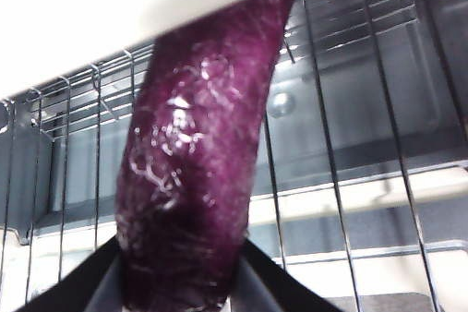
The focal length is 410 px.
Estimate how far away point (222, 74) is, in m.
0.094
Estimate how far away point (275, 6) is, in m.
0.097
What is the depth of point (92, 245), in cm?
26.5
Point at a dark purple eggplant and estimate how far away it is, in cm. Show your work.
Location: (189, 156)
Edge pixels: (128, 138), (255, 164)
Size in pixels = sqrt((255 - 128)^2 + (164 - 138)^2) = 130 px
Real size: about 3.2 cm
Distance from the camera = focal length * real size / size in pixels = 410 * 3.2 / 130 = 10.1 cm
